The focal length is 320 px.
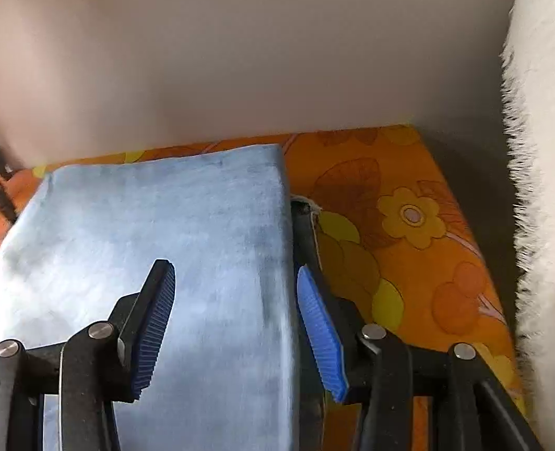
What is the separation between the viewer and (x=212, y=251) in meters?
0.179

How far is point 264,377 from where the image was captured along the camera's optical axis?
0.464ft

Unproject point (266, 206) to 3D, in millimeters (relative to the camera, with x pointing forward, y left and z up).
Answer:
(187, 6, 11)

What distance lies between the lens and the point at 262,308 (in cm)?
15.9

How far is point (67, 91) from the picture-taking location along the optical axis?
0.238m

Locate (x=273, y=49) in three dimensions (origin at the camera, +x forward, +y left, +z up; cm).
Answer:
(24.0, 0.0, 14.6)

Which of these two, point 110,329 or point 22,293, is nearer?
point 110,329

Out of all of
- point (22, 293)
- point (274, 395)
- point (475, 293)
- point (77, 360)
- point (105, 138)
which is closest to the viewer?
point (77, 360)

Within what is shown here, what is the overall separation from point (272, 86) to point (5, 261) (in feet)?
0.893

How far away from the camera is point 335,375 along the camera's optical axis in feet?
0.251

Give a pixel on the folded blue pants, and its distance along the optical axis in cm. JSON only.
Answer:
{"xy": [213, 276], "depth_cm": 17.2}

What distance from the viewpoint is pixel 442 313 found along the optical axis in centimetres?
20.5

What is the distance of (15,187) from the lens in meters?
0.287

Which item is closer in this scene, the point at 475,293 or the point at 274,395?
the point at 274,395

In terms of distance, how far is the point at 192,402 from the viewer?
13.9cm

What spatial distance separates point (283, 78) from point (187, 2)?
108 millimetres

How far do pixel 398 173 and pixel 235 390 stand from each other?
0.759 feet

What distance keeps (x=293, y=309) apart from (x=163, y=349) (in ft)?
0.235
